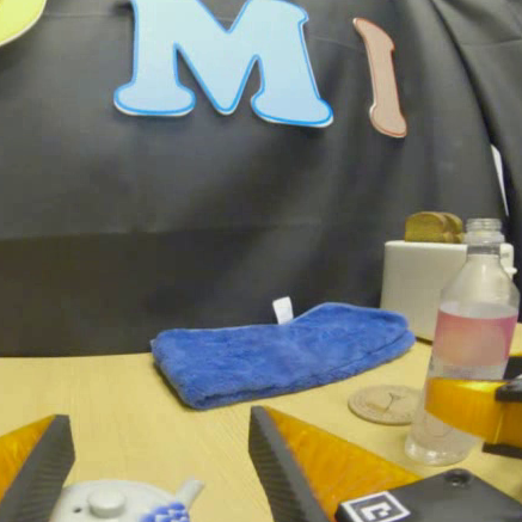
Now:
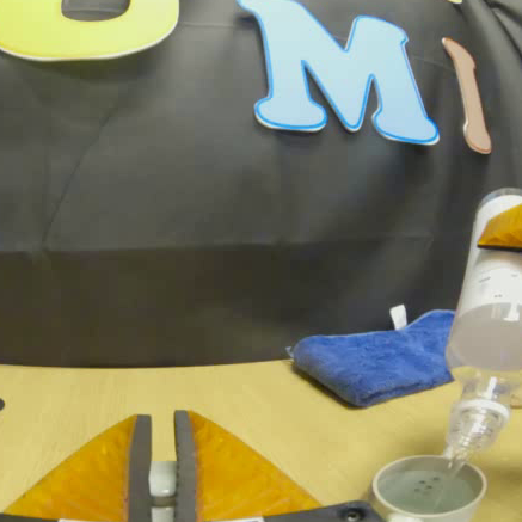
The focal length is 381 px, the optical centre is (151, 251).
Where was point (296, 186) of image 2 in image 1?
[155, 174]
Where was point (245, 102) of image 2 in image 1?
[106, 89]
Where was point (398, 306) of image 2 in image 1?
[282, 298]
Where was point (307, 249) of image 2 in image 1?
[167, 238]
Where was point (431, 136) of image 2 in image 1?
[324, 118]
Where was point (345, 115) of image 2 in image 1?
[218, 98]
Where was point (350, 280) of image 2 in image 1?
[226, 269]
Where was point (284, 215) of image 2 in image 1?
[141, 204]
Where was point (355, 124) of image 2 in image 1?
[228, 107]
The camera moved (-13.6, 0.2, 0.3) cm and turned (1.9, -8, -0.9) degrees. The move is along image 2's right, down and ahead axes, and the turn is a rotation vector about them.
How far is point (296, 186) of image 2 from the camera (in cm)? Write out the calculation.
Match in image 1: (155, 174)
Lens distortion: too large to triangulate
Depth ≈ 54.4 cm
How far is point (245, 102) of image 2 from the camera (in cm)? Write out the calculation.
Match in image 1: (106, 89)
Lens distortion: too large to triangulate
Depth ≈ 53.7 cm
